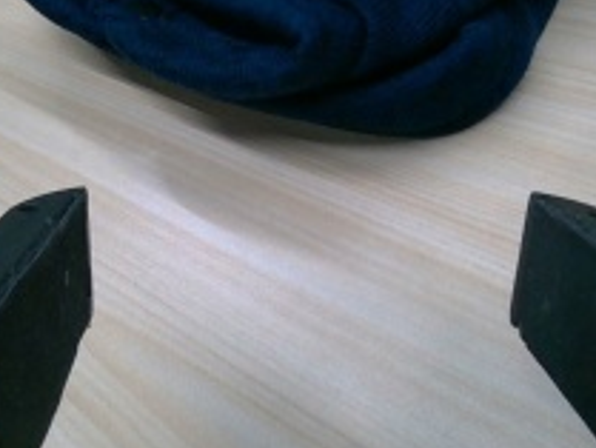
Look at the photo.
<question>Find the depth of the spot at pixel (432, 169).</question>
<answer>~0.194m</answer>
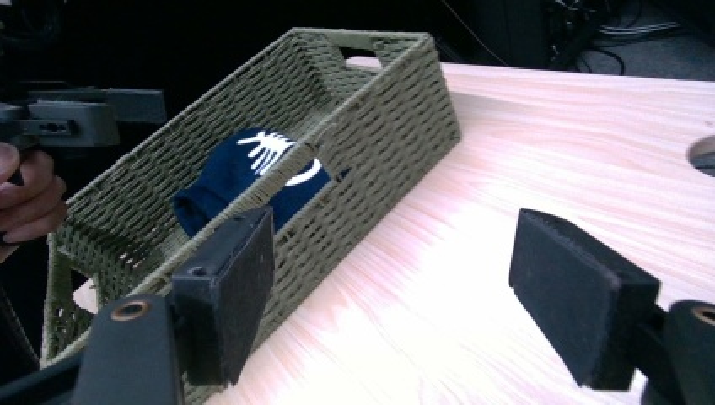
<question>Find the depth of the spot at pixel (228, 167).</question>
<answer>~0.446m</answer>
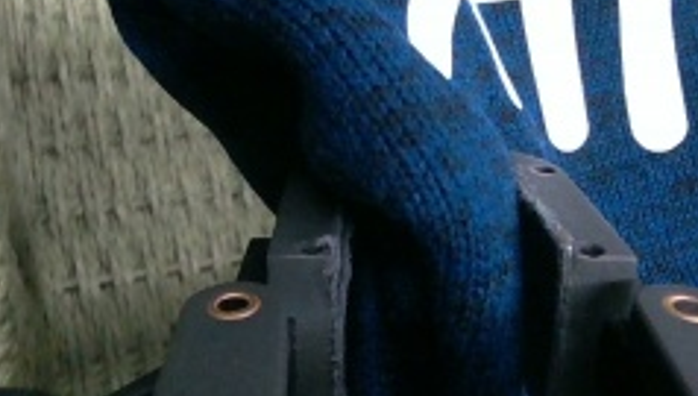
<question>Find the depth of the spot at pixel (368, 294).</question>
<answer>~0.088m</answer>
